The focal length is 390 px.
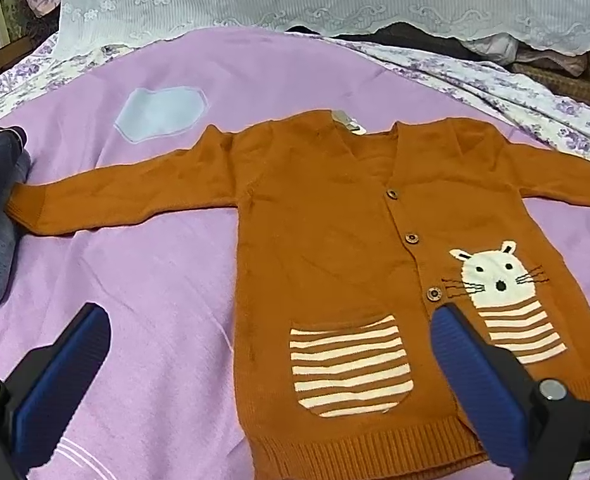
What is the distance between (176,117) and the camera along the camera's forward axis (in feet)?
1.727

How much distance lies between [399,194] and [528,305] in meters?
0.177

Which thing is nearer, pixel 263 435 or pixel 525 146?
pixel 263 435

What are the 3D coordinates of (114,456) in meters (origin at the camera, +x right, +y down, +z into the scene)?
(-0.117, 0.149, 0.212)

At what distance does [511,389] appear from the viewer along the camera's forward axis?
7.3cm

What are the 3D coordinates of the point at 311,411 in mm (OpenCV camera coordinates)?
(12, 115, 244)

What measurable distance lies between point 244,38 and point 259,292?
23.88 inches

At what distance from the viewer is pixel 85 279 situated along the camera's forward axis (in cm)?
31.6

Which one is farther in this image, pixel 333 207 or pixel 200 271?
pixel 333 207

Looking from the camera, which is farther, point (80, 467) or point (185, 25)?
point (185, 25)

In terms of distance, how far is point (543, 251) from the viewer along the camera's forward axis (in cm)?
32.9

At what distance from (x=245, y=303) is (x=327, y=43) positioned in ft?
1.827

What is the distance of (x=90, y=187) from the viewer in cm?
40.6

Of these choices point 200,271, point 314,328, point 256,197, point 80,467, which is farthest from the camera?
point 256,197

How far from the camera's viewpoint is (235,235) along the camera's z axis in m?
0.354

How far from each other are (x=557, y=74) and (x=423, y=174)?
516mm

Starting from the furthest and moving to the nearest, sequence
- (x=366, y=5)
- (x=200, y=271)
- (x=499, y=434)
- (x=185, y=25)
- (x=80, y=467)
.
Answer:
1. (x=185, y=25)
2. (x=366, y=5)
3. (x=200, y=271)
4. (x=80, y=467)
5. (x=499, y=434)

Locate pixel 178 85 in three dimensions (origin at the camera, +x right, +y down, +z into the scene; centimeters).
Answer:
(-19.7, -26.1, 60.5)

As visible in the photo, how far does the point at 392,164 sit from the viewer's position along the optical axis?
1.415 ft

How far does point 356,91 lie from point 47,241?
48.7 cm

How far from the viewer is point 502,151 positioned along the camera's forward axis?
17.16 inches

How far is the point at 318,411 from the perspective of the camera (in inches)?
9.60

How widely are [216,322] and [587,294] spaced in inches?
13.28
